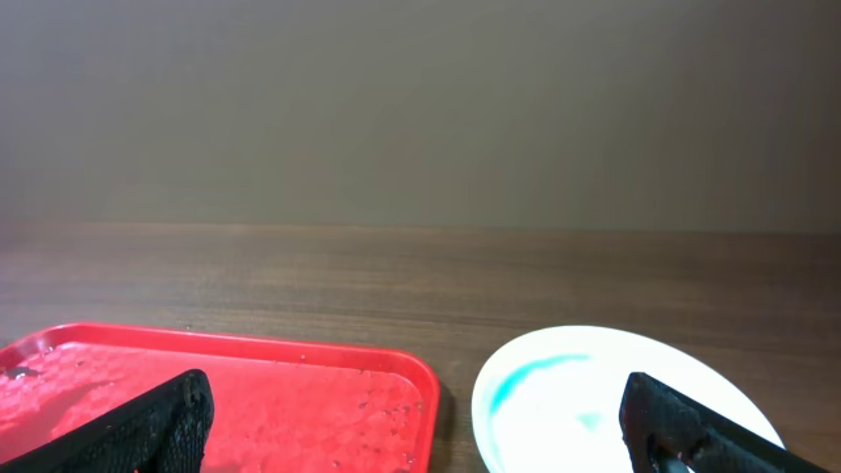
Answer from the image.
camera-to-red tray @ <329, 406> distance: 0.331 m.
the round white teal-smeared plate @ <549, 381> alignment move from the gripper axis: 0.105 m right, then 0.175 m down.
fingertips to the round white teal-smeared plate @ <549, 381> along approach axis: 0.188 m.
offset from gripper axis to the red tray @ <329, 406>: 0.069 m left, then 0.188 m down.
